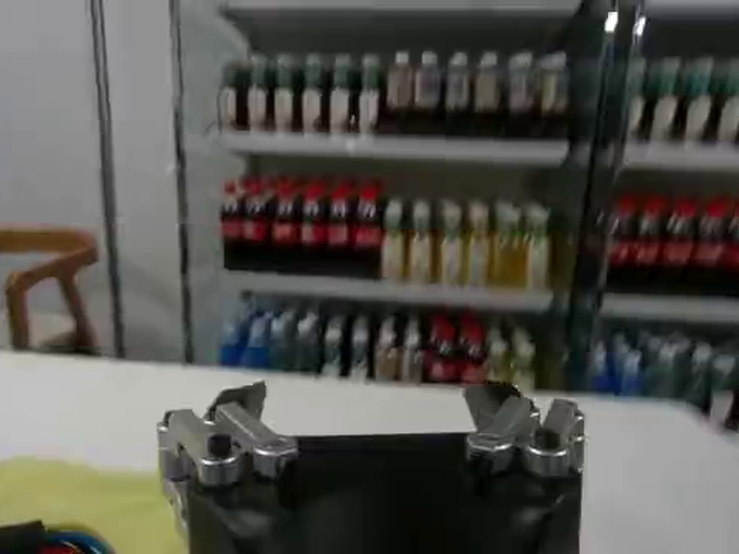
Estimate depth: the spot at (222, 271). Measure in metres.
1.314 metres
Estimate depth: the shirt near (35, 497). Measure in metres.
0.356 metres
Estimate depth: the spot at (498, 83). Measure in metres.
1.190 metres
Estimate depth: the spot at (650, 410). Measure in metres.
0.536 metres
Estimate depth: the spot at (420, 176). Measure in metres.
1.562 metres
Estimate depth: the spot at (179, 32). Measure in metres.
1.111 metres
